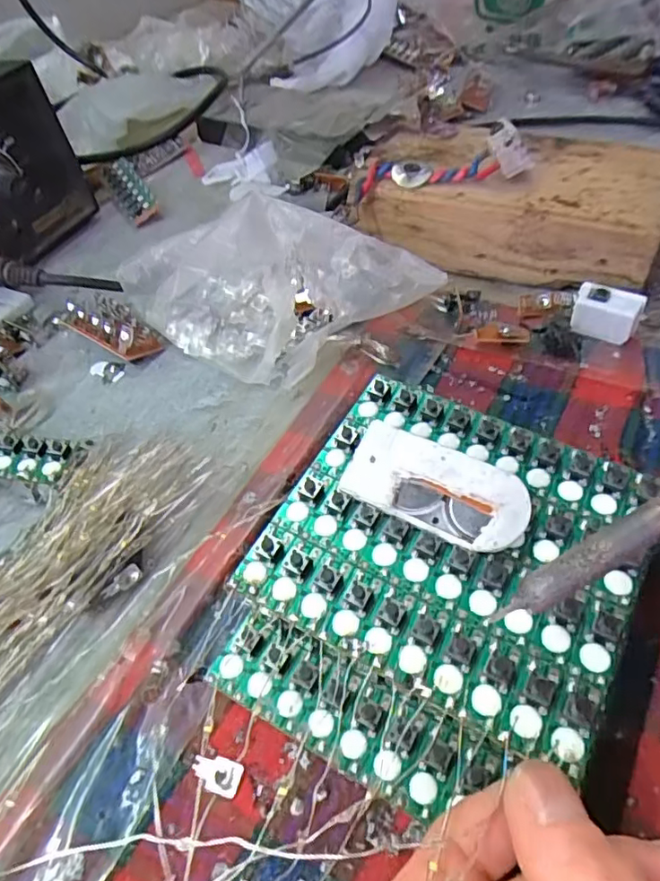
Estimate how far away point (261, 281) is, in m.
0.224
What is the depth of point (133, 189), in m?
0.356
